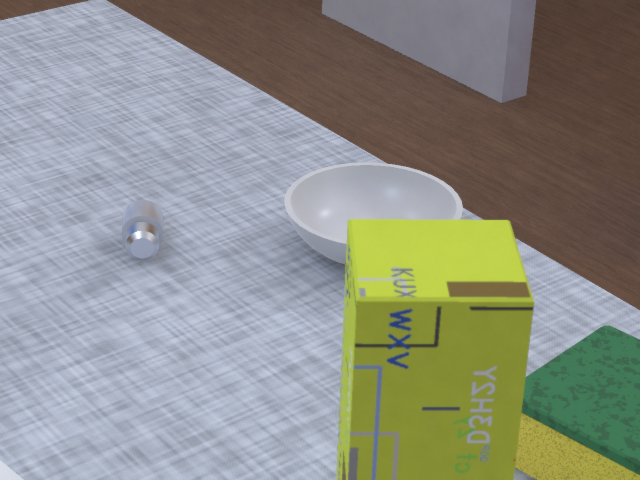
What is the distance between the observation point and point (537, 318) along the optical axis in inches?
27.74

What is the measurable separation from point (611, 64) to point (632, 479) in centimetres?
290.8

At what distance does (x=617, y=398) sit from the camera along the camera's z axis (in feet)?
1.943

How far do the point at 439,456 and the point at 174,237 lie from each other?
404 millimetres

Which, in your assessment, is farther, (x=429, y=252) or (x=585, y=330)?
(x=585, y=330)

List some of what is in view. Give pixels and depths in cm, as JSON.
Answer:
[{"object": "bowl", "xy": [363, 198], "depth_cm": 78.0}]

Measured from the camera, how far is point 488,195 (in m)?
2.819

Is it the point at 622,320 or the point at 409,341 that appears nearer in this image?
the point at 409,341

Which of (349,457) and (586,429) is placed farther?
(586,429)

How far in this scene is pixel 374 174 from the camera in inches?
30.76

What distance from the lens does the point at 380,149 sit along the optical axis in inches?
117.07

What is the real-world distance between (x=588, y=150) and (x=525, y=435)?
8.064 feet

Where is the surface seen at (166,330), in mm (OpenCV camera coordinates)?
(-69, 41, 687)

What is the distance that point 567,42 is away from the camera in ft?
11.437

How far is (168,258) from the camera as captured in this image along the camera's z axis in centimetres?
74.2

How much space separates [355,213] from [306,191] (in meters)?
0.029

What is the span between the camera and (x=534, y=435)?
59.0 cm

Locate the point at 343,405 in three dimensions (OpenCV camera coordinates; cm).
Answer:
(0.6, 4.3, 39.5)
